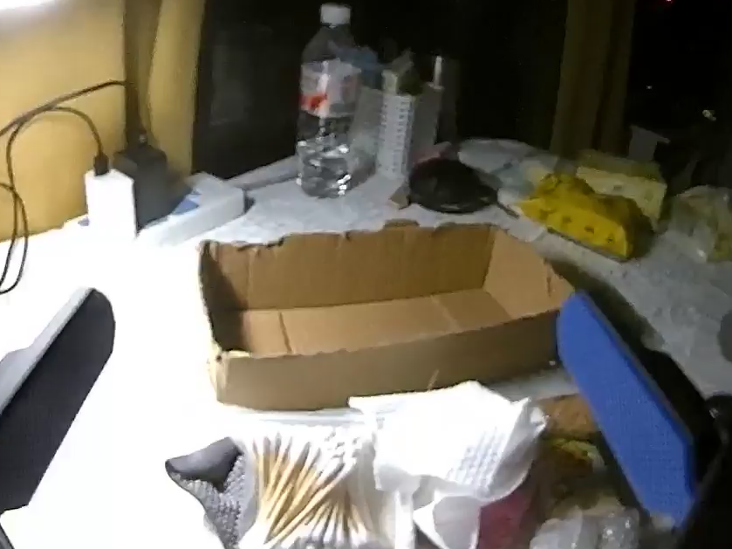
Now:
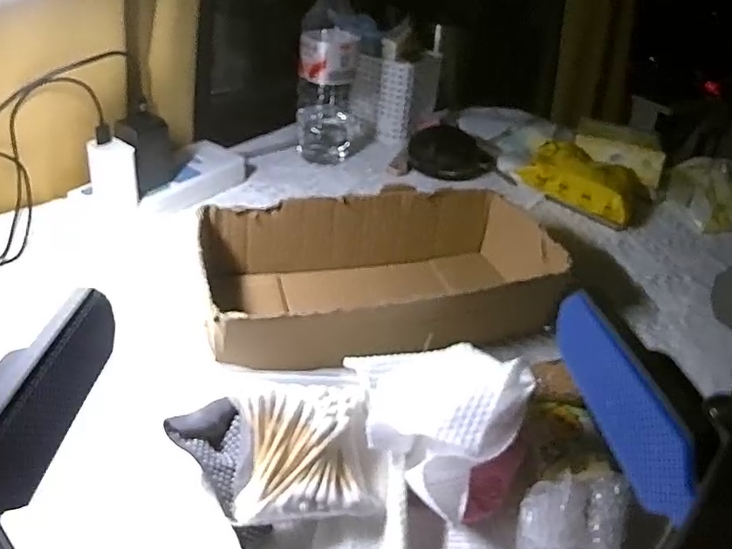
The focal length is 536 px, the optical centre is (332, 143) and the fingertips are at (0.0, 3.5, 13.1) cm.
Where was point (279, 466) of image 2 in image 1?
[285, 508]
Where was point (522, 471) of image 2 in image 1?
[531, 509]
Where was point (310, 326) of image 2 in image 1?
[313, 366]
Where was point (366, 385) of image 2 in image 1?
[372, 425]
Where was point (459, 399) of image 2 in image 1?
[469, 439]
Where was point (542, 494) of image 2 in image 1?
[552, 532]
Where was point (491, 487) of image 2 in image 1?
[501, 526]
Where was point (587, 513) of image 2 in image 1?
out of view
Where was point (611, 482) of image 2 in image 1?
[621, 517]
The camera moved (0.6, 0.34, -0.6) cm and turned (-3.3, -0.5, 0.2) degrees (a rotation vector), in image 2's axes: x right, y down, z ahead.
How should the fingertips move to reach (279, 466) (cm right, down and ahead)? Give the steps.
In image 1: (285, 508)
Lens distortion: large, but it has little effect on this depth
Corrected for the turn = (285, 508) rotated by (3.3, 0.5, -0.2) degrees = (292, 464)
Parallax in x = 292 - 279 = 13 px
Pixels from centre = 292 - 332 = -40 px
Depth = (focal length * move right - pixels from centre * move ahead) / parallax = (536 * 0.6 - (-40) * (-0.6)) / 13 = (321.6 - 24) / 13 = 297.6 / 13 = 22.9 cm
Right of the camera ≈ -2.6 cm
Down from the camera ≈ 16.0 cm
From the fingertips = (right, down, depth) - fingertips = (-2.6, 16.0, 22.9) - (0.0, 3.5, 13.1) = (-2.6, 12.5, 9.8) cm
Between the fingers? no
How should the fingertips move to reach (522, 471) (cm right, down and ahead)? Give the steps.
In image 1: (531, 509)
Lens distortion: too large to triangulate
Estimated depth ≈ 24.9 cm
Right of the camera ≈ 10.8 cm
Down from the camera ≈ 18.7 cm
From the fingertips = (right, down, depth) - fingertips = (10.8, 18.7, 24.9) - (0.0, 3.5, 13.1) = (10.8, 15.2, 11.8) cm
Between the fingers? no
